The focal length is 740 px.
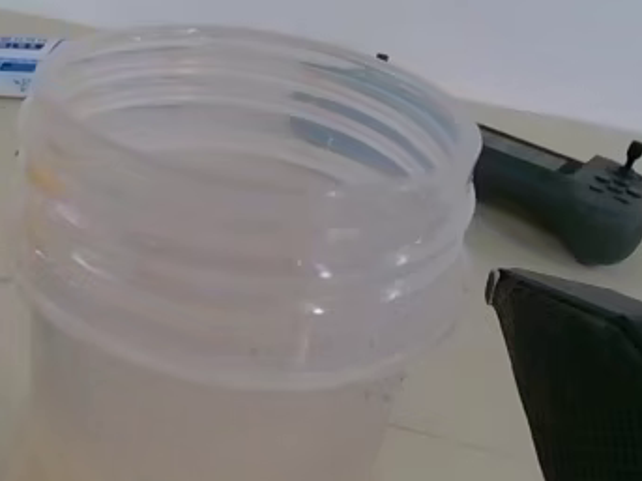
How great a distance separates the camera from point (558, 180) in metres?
0.444

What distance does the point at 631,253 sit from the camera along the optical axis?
44.1 centimetres

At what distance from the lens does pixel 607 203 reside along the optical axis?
17.05 inches

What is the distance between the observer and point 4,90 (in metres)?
0.465
